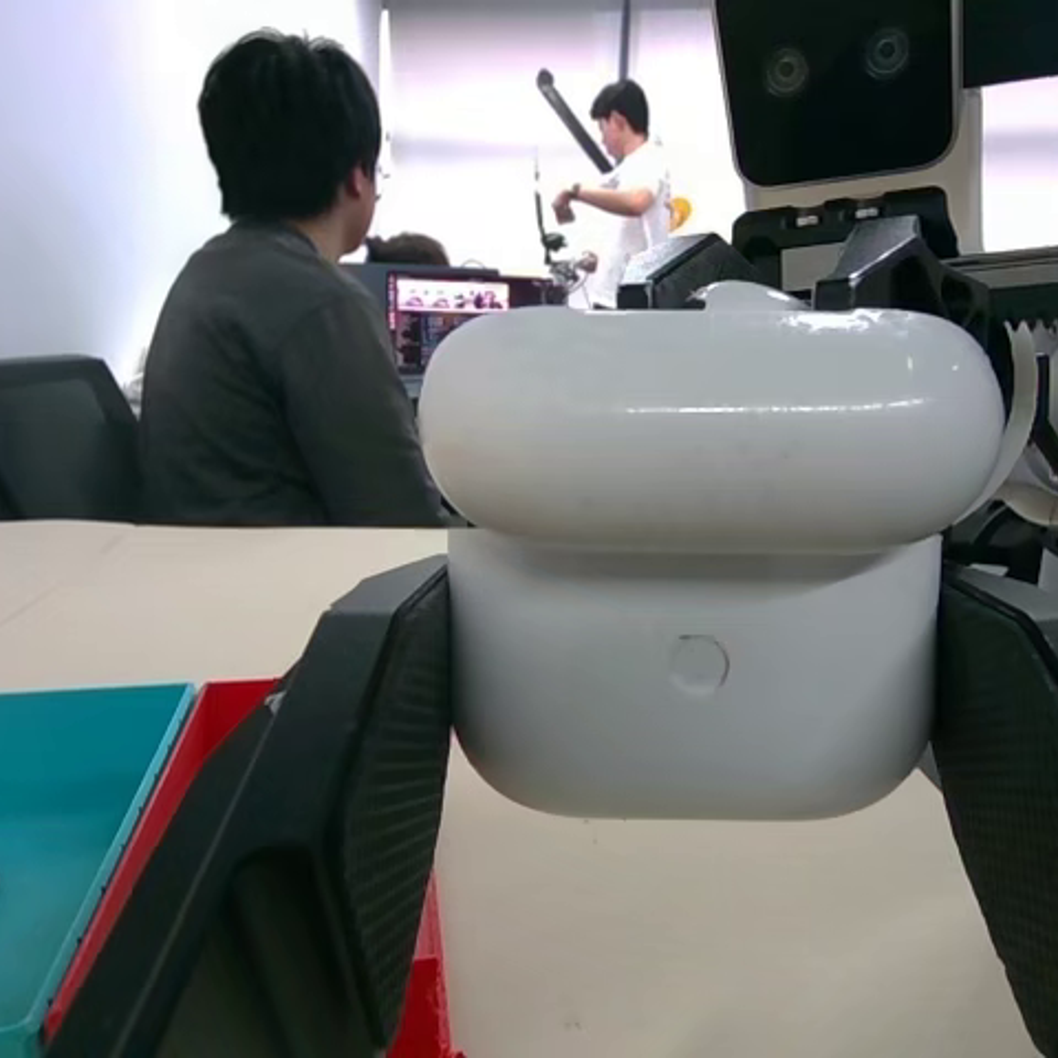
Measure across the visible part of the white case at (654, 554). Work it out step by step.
Physical span ≈ 5.0 cm
Opposite edges: (450, 554), (940, 554)
Span in the image = 940 − 450 = 490 px
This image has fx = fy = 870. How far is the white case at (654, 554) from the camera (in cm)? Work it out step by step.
Distance from the camera = focal length × physical span / span in the image = 870 × 5.0 / 490 = 8.9 cm
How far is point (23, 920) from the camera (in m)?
0.291
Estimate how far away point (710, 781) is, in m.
0.086
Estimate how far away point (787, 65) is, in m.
0.153
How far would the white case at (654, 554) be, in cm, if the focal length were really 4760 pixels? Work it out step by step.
Distance from the camera = focal length × physical span / span in the image = 4760 × 5.0 / 490 = 48.6 cm
